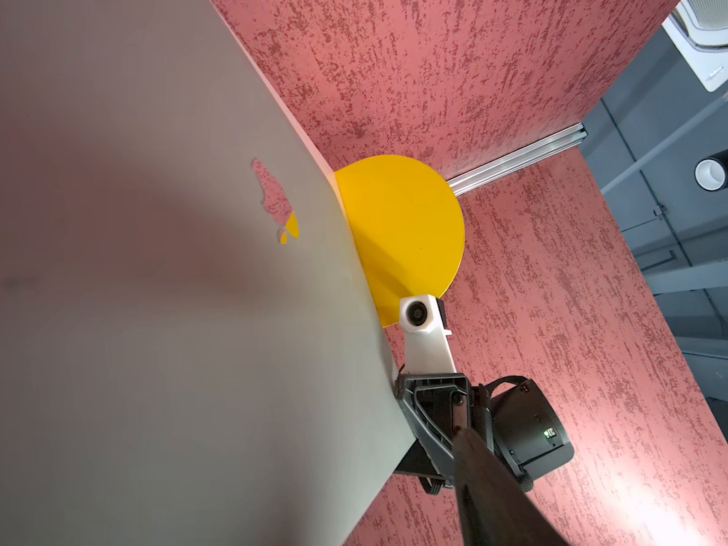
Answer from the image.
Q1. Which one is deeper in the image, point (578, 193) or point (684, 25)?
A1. point (684, 25)

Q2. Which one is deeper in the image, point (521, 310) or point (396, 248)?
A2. point (521, 310)

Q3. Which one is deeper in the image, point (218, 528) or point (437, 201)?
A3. point (437, 201)

